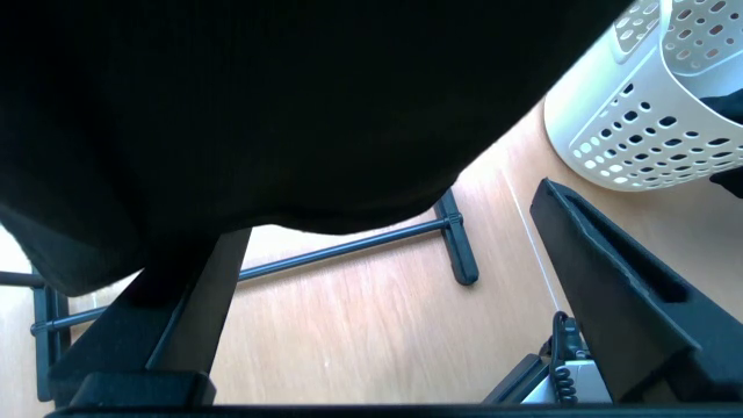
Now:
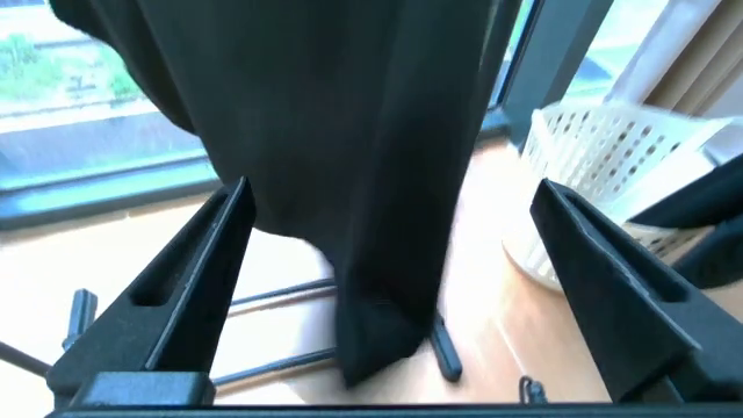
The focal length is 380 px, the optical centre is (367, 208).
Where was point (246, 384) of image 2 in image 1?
[242, 289]
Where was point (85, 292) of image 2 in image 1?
hidden
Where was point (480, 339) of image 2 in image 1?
[501, 240]
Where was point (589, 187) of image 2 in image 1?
[673, 48]
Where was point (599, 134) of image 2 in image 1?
out of view
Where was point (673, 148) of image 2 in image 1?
out of view
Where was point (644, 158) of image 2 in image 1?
out of view
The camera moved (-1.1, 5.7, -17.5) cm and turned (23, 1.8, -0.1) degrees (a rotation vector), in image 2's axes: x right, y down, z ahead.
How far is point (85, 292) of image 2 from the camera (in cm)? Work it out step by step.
Same point in image 1: hidden, so can't triangulate
Depth ≈ 81.9 cm
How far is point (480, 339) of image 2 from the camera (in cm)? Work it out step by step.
Same point in image 1: (501, 240)
Lens distortion: small
Corrected for the turn = (501, 240) rotated by (-23, -1.8, 0.1) degrees = (503, 407)
Parallax in y = 407 − 339 = 68 px
Pixels from centre = 407 − 208 = 199 px
Depth = (focal length × move down − pixels from centre × move ahead) ÷ parallax = (380 × 5.7 − 199 × (-17.5)) ÷ 68 = (2166 − (-3482.5)) ÷ 68 = 5648.5 ÷ 68 = 83.1 cm
